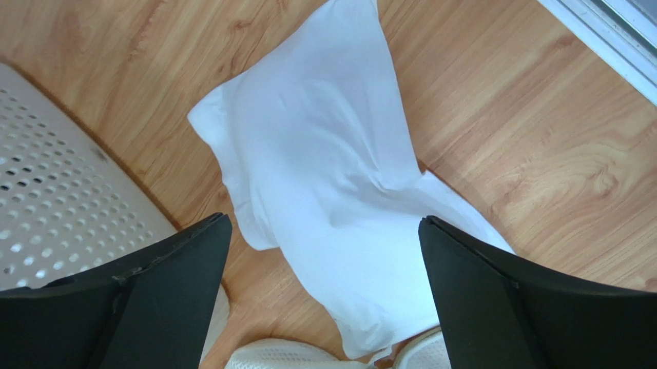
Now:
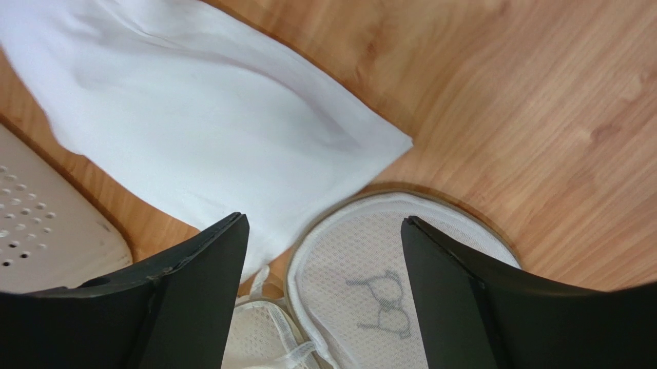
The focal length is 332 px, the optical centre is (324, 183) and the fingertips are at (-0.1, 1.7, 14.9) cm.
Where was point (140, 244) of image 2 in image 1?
[237, 300]
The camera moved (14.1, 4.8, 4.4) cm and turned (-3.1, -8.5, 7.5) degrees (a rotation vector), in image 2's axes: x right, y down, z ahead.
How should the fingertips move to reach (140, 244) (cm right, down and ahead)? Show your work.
In image 1: (237, 300)
Lens distortion: small
Without the rotation = (237, 300) rotated by (3.1, 8.5, -7.5) degrees = (303, 284)
Shift in x = 303 - 140 = 163 px
Pixels from centre = 303 - 324 = -21 px
Depth = (focal length × move right - pixels from centre × move ahead) / shift = (332 × 14.1 - (-21) × 4.4) / 163 = (4681.2 - (-92.4)) / 163 = 4773.6 / 163 = 29.3 cm
Right of the camera ≈ -16.4 cm
Down from the camera ≈ 5.5 cm
Offset = (right, down, depth) - fingertips = (-16.4, 5.5, 29.3) - (-0.1, 1.7, 14.9) = (-16.3, 3.8, 14.4) cm
Between the fingers? no
